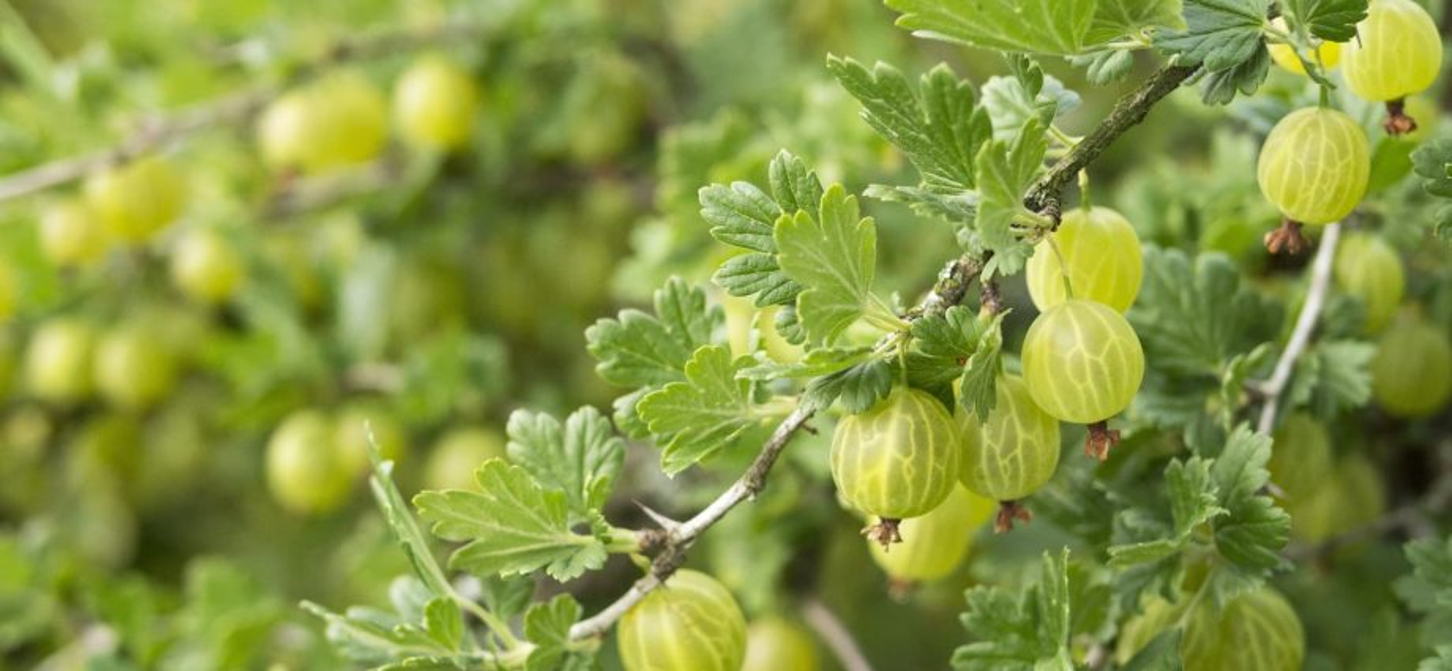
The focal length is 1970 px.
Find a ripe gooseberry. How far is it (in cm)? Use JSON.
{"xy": [897, 458], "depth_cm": 26.8}
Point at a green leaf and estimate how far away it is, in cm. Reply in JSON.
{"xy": [510, 526], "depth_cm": 28.6}
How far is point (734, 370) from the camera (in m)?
0.284
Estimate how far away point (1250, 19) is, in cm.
26.3
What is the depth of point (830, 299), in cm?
26.6
